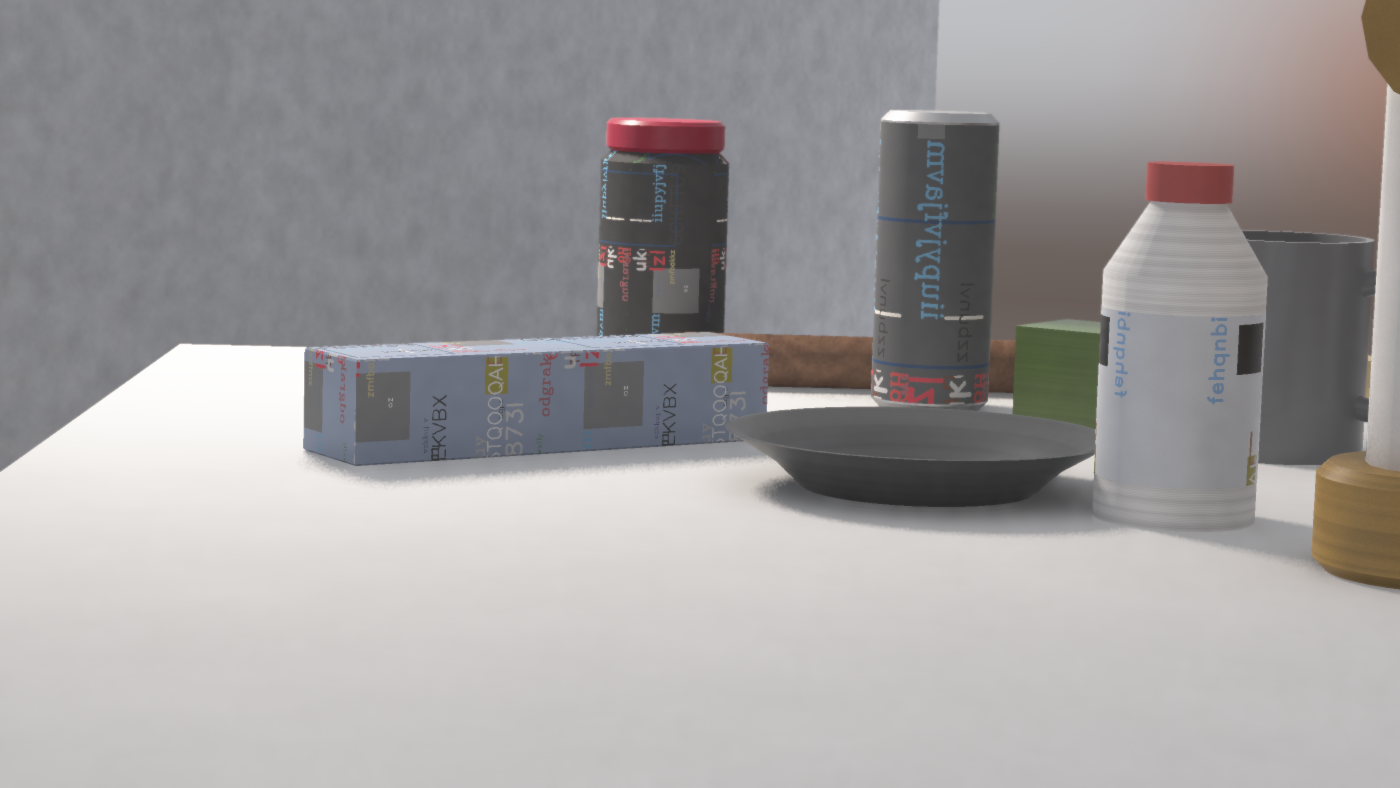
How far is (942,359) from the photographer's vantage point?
126.3 cm

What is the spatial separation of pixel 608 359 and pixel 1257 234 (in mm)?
287

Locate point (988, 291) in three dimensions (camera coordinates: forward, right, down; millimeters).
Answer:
(1274, 129, -46)

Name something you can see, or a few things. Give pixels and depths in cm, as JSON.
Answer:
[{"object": "can", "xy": [934, 259], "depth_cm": 125.8}, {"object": "plate", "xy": [917, 442], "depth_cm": 110.6}]

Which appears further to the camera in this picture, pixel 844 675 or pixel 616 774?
pixel 844 675

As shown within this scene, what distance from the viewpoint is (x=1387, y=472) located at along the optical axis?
88.9cm

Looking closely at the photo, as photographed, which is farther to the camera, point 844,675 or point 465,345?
point 465,345

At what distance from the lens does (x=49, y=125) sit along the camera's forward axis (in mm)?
4345

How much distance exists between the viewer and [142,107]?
177.16 inches

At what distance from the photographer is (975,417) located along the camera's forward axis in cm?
111.5

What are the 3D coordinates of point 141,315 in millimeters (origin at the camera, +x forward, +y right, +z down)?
(4541, -892, -125)

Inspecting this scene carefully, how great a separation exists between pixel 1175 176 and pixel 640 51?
4647 millimetres

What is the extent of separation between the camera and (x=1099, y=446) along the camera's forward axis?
997 millimetres

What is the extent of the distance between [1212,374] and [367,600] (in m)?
0.32

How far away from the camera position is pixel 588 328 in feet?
18.12

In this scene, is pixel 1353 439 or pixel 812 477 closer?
pixel 812 477

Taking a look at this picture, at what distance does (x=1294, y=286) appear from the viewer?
1.14 m

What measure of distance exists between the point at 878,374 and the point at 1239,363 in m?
0.32
